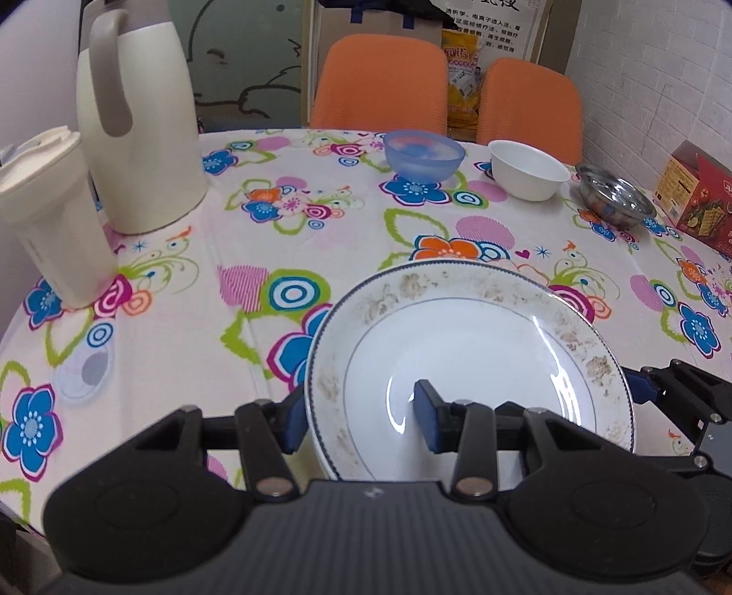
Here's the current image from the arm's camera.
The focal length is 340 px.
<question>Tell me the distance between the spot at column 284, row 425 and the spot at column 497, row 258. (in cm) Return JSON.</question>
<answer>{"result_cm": 26.0}</answer>
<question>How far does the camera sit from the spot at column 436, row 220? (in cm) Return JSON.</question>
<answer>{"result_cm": 33.5}</answer>
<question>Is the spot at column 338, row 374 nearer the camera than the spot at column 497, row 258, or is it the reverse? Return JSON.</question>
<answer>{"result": "spot at column 338, row 374"}</answer>
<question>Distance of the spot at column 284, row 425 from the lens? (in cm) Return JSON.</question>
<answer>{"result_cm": 10.2}</answer>
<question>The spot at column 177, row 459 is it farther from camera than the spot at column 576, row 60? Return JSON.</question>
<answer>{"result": false}</answer>
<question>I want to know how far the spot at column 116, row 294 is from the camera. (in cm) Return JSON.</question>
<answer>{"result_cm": 22.9}</answer>
